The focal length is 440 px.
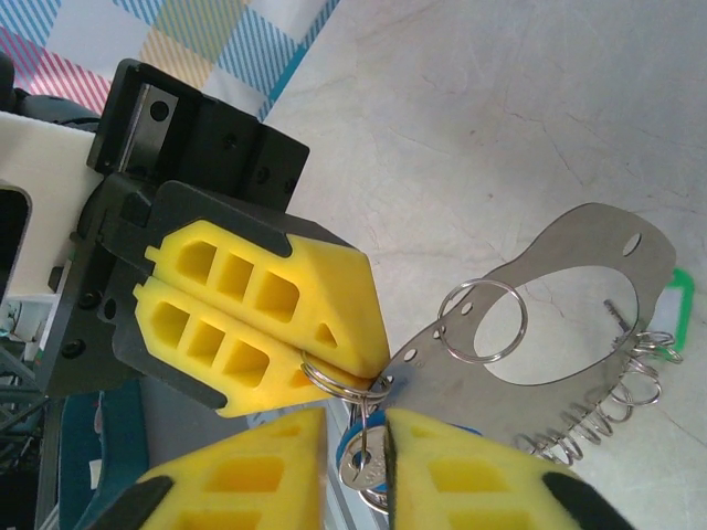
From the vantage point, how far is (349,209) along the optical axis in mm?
427

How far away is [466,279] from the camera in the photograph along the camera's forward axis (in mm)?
312

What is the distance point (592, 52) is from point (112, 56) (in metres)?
0.532

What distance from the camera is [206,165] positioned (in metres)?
0.145

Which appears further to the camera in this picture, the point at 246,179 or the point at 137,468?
the point at 137,468

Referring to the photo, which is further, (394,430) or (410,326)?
(410,326)

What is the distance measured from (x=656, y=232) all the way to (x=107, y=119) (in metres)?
0.262

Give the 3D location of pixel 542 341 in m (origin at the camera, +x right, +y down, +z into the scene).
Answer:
(0.118, 0.046, 0.263)

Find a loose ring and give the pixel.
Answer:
(483, 320)

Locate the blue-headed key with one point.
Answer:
(370, 469)

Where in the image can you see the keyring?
(323, 378)

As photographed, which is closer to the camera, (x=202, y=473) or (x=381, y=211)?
(x=202, y=473)

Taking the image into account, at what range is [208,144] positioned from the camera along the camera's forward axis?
0.143m

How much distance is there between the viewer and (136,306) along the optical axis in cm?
12.0

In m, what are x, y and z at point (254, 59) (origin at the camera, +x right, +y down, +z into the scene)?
(-0.131, -0.290, 0.603)

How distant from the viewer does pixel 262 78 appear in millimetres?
626

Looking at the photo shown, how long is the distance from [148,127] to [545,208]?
243 millimetres

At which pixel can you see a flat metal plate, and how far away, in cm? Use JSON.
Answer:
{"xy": [552, 332], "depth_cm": 26.0}

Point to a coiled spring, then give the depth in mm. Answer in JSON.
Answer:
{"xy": [597, 425], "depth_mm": 230}

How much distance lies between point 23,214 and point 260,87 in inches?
22.48

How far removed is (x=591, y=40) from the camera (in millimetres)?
289

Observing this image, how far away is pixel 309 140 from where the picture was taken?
0.509 m
